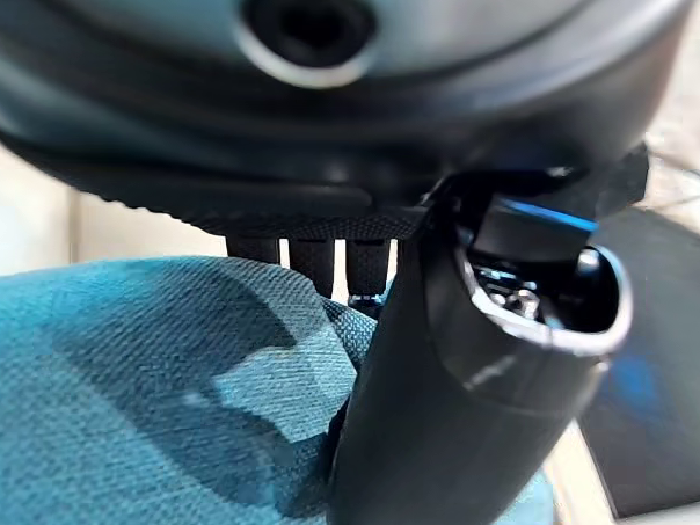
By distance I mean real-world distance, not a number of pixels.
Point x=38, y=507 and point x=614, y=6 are 11.5 centimetres apart.
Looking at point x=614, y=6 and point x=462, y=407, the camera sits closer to point x=614, y=6.
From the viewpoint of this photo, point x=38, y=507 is 6.2 centimetres away.
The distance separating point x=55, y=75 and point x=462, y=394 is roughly 7.9 centimetres.
